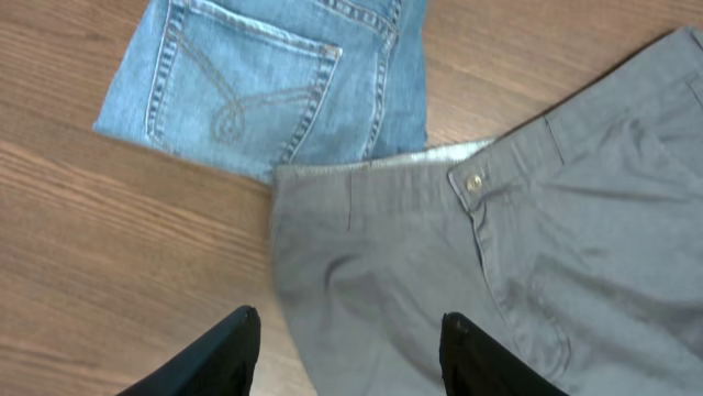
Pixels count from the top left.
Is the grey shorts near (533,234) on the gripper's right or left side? Right, as far as I can tell.
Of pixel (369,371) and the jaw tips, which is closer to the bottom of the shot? Pixel (369,371) is nearer the bottom of the shot than the jaw tips.
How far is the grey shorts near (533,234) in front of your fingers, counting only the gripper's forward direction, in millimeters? Around 219 millimeters forward.
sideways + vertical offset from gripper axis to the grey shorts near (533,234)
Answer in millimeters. Go 173 millimeters right and 108 millimeters down.
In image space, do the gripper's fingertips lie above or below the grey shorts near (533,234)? The gripper's fingertips appear below the grey shorts near (533,234) in the shot.
